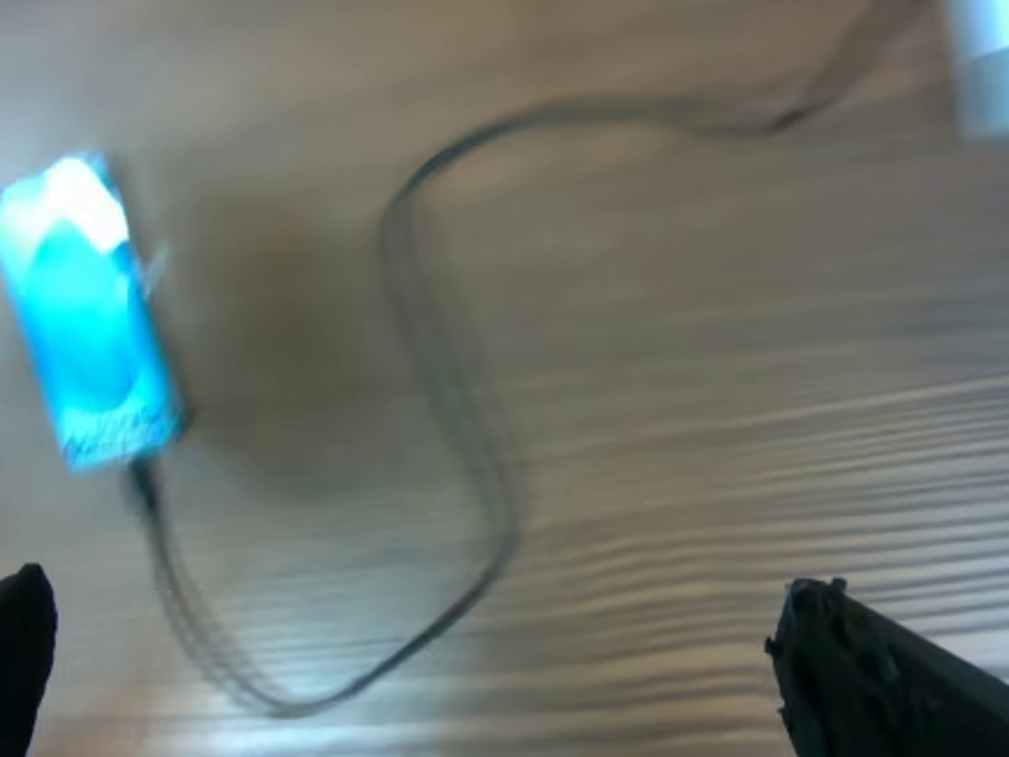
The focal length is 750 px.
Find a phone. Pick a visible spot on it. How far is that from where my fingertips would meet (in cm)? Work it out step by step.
Where the fingertips would meet: pixel (414, 614), depth ≈ 9.5 cm
Phone: pixel (61, 228), depth ≈ 37.8 cm
Ahead = object depth − fingertip depth = 37.8 − 9.5 = 28.3 cm
Right of the fingertips ≈ -17.9 cm
Down from the fingertips ≈ -9.1 cm
Straight-line distance = √(ahead² + right² + down²) = √(28.3² + (-17.9)² + (-9.1)²) = 34.7 cm
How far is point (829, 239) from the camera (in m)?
0.308
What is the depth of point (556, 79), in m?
0.326
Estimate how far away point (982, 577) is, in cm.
30.8
